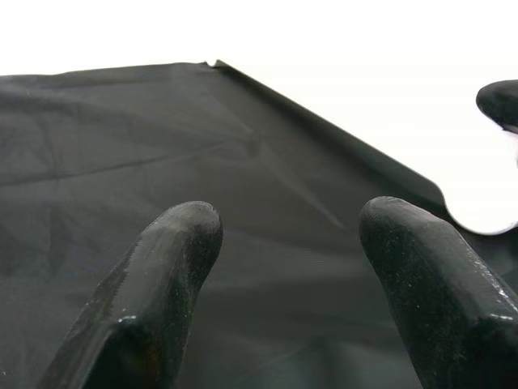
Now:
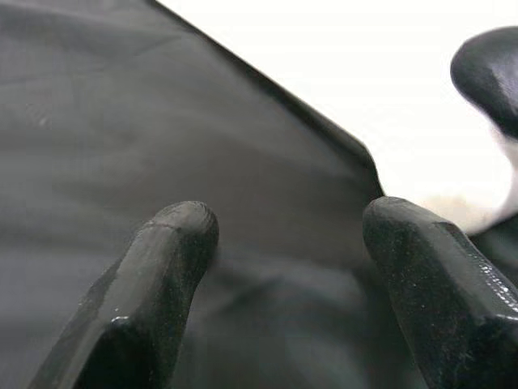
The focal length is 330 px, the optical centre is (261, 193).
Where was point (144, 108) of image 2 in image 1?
hidden
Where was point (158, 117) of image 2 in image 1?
hidden
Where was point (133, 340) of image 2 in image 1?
on the gripper
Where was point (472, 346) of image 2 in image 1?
on the gripper
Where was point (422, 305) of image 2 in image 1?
on the gripper
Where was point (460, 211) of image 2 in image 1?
hidden
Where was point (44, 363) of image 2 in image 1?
on the gripper
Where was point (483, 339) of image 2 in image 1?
on the gripper
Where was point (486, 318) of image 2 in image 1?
on the gripper
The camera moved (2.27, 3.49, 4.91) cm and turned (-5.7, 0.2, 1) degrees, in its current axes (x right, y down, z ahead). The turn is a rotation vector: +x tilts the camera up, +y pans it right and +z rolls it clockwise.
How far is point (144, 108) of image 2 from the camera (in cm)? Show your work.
Same point in image 1: hidden, so can't triangulate
Estimated depth ≈ 18.1 cm
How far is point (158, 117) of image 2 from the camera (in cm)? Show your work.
Same point in image 1: hidden, so can't triangulate
Estimated depth ≈ 17.6 cm
